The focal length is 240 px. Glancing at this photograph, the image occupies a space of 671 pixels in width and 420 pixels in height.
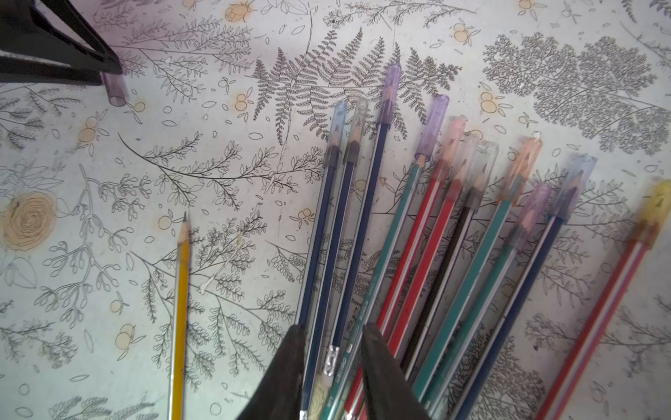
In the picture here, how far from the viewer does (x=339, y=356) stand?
13.9 cm

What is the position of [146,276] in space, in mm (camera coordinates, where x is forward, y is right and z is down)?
(153, -120, 42)

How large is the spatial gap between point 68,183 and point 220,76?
0.130m

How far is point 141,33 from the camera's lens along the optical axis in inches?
7.75

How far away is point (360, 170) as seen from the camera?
165 mm

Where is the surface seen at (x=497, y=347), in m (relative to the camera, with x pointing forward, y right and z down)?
(0.133, 0.094, 0.074)

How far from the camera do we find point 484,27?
0.188 metres

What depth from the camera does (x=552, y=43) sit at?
183 millimetres

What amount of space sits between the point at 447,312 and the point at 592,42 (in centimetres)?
22.5

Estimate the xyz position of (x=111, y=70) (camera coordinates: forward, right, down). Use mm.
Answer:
(181, -170, -97)

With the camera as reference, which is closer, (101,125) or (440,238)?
(440,238)

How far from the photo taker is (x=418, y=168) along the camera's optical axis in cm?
15.7

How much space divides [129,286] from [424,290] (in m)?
0.187

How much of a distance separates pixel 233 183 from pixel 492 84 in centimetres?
20.2

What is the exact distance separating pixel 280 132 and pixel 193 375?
0.154m

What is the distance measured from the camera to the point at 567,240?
14.9 centimetres

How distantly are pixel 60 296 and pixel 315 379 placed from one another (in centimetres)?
17.1

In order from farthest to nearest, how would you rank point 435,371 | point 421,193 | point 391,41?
point 391,41 > point 421,193 > point 435,371

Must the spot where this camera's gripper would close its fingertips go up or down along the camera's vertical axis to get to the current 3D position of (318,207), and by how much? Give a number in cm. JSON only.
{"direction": "up", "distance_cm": 5.0}

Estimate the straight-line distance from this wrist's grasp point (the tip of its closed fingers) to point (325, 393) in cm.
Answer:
6.4

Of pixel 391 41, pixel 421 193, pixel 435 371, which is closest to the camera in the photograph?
pixel 435 371

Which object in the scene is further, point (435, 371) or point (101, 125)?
point (101, 125)

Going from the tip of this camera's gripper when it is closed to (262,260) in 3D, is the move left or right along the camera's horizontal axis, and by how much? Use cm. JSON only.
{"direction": "left", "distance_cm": 4.5}

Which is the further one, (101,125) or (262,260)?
(101,125)

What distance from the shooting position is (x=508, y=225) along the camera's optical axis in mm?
153

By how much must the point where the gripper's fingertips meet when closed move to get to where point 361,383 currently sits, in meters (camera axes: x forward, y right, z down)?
(0.037, 0.016, 0.041)

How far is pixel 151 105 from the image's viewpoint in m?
0.181
